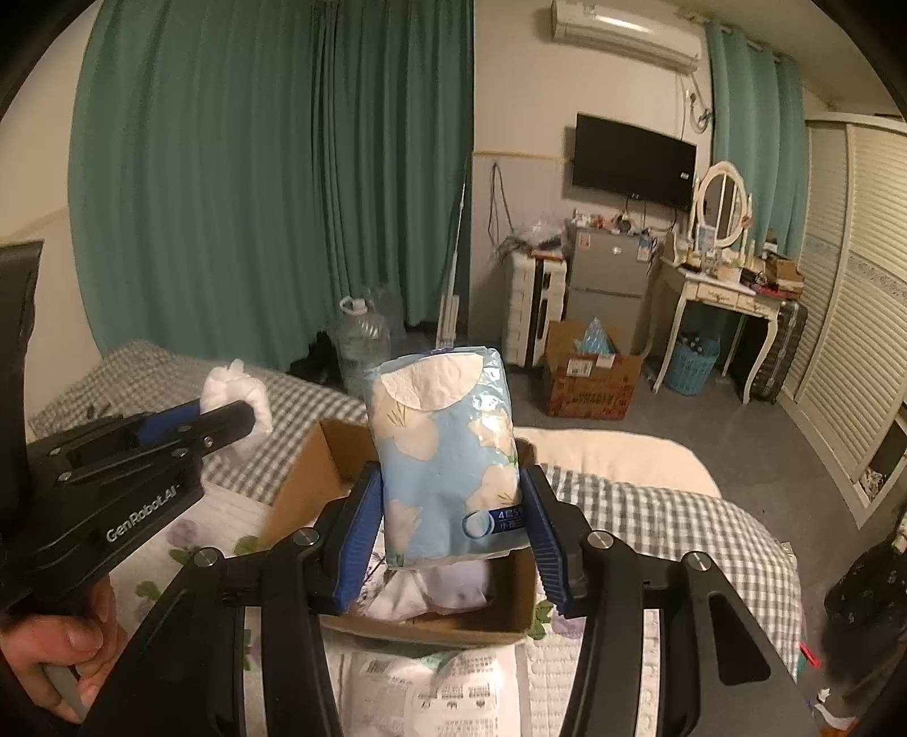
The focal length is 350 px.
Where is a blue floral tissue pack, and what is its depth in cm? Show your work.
Pixel: (448, 454)
Opposite edges: (381, 465), (516, 448)
Size in pixels = sqrt((516 - 381)^2 + (465 - 448)^2) = 136 px
True size: about 4.4 cm
Depth = focal length * true size / size in pixels = 350 * 4.4 / 136 = 11.3 cm
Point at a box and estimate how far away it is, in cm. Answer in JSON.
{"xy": [306, 482], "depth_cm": 29.8}
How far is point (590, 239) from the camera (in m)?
1.443
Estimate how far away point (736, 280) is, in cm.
139.1
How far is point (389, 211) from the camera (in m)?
1.907
